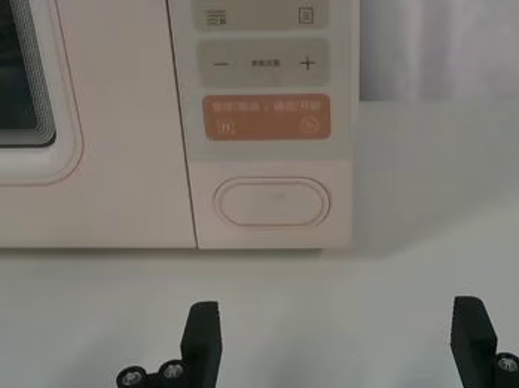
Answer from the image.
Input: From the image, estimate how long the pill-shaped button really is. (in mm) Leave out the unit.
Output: 58
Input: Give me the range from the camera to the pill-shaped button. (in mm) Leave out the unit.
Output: 295
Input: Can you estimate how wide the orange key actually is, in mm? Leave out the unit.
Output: 22
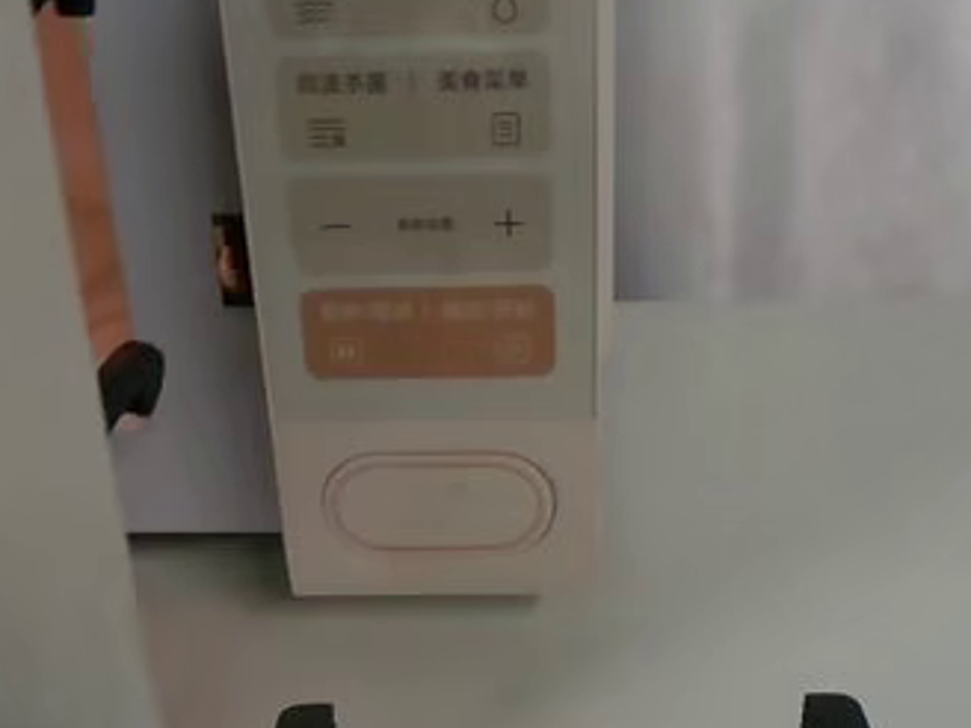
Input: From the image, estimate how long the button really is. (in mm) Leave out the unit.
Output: 58
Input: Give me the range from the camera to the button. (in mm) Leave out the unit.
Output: 293
